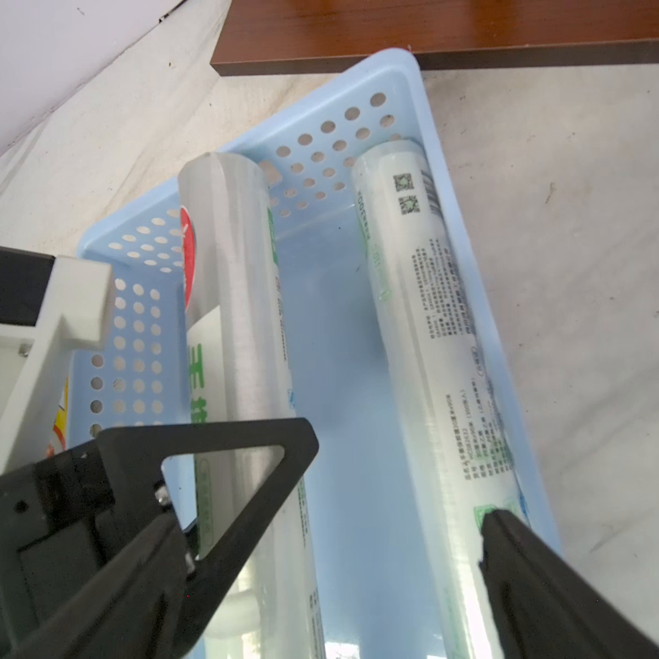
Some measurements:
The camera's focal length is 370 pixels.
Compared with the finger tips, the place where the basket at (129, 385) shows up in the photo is higher.
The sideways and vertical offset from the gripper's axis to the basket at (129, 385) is 14.8 centimetres to the left and 7.1 centimetres down.
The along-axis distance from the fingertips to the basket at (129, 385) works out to 15.9 centimetres.
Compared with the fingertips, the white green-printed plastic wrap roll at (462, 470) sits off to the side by 5.8 centimetres to the right.
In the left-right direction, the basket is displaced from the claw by 14.8 centimetres to the left.
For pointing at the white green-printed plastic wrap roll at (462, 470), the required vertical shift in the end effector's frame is down.
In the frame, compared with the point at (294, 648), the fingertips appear higher.
